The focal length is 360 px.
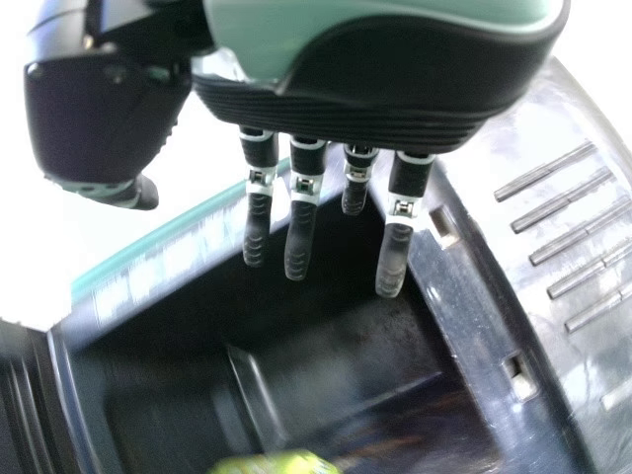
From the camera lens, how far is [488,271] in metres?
0.187

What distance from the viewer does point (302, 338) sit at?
1.693 feet

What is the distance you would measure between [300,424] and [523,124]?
0.495m

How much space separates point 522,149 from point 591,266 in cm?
6.9

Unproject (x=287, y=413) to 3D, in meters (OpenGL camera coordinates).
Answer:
(-0.063, -0.301, -0.492)

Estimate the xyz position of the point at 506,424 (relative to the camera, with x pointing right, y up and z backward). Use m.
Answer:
(0.097, -0.116, -0.163)

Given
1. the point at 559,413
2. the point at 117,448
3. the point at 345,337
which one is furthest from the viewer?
the point at 345,337

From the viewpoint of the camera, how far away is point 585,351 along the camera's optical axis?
0.444 ft

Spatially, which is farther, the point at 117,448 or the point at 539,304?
the point at 117,448

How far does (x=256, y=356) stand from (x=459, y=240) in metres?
0.435

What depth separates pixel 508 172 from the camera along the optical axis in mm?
172

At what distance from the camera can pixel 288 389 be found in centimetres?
50.2

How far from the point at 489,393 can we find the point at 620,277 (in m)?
0.093

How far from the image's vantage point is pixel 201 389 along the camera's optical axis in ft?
1.383

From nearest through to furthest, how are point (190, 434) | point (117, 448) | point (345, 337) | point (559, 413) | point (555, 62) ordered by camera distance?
point (559, 413) → point (555, 62) → point (117, 448) → point (190, 434) → point (345, 337)

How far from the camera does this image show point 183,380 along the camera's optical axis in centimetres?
40.0

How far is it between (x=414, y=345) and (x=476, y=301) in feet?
0.990

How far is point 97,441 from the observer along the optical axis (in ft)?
0.768

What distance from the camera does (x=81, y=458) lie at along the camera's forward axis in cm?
21.4

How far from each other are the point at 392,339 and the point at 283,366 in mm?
171

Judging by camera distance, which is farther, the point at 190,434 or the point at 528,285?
the point at 190,434

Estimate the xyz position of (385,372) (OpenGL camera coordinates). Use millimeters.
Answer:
(76, -219, -464)
